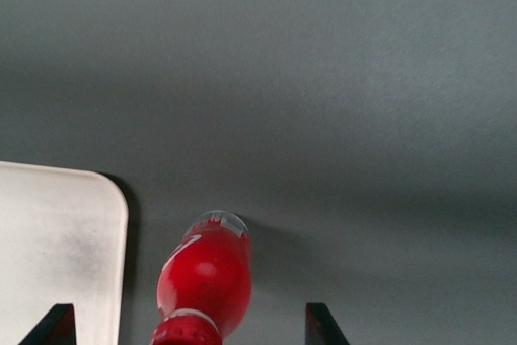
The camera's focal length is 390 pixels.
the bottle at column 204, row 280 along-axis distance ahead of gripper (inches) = 1.1
